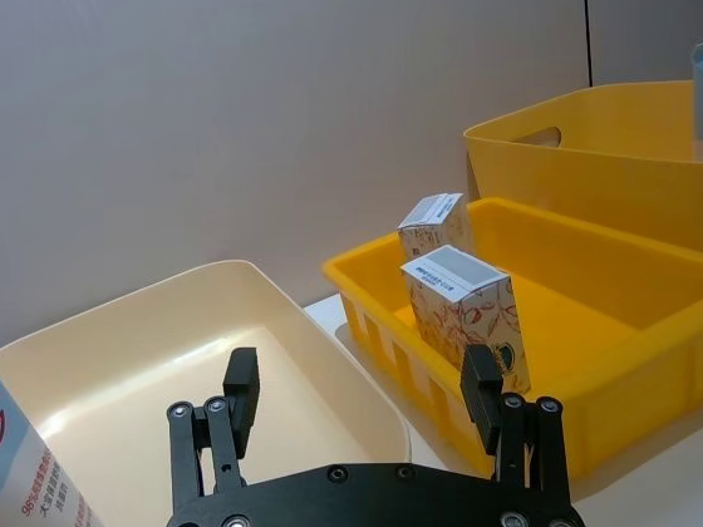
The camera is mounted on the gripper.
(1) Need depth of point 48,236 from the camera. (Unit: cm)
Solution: 40.8 cm.
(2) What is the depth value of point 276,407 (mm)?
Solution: 367 mm.
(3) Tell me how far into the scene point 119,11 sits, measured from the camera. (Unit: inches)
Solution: 14.9 in.
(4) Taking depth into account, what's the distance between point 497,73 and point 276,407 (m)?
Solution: 0.404 m.
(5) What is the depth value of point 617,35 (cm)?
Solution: 56.7 cm.
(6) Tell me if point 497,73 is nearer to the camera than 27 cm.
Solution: No.
